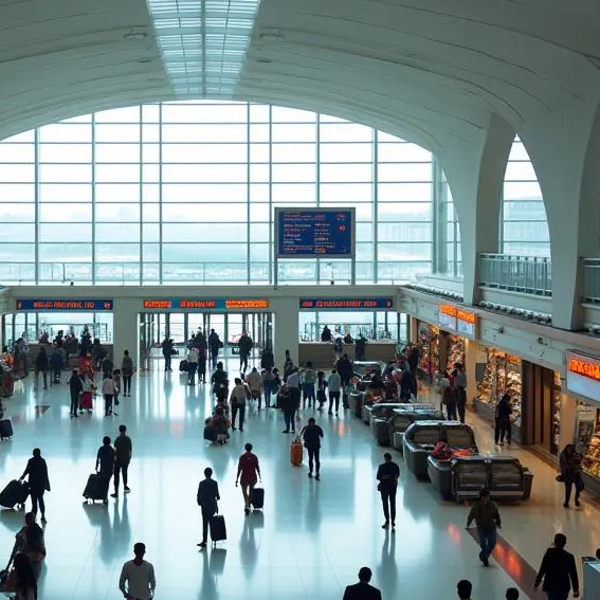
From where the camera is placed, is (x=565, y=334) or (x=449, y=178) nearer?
(x=565, y=334)

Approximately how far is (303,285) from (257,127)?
6.31 meters

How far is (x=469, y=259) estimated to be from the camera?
28345 mm

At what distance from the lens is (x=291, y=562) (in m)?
14.4

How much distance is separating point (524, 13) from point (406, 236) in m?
26.0

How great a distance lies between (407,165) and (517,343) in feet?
65.5

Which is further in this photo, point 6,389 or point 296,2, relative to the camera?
point 6,389

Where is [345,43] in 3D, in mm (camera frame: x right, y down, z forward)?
(872, -4964, 22328)

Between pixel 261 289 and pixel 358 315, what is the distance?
5.39 m

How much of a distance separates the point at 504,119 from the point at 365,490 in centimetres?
930

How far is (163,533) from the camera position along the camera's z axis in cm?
1574

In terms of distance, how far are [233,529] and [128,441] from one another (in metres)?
2.91

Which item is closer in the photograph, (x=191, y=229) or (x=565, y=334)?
(x=565, y=334)

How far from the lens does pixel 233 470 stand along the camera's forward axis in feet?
67.6

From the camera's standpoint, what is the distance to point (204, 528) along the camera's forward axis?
14.9 m

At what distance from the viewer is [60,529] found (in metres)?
15.9

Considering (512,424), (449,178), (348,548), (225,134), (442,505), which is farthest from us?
(225,134)

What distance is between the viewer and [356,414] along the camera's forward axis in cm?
2849

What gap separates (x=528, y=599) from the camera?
13016 mm

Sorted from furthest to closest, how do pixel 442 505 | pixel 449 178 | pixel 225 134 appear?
pixel 225 134 > pixel 449 178 > pixel 442 505

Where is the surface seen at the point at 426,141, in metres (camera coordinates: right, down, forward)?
(3.61, -4.54, 33.14)

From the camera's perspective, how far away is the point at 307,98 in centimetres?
3411

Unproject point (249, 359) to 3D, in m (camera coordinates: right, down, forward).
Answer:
(-1.83, 2.13, 41.14)
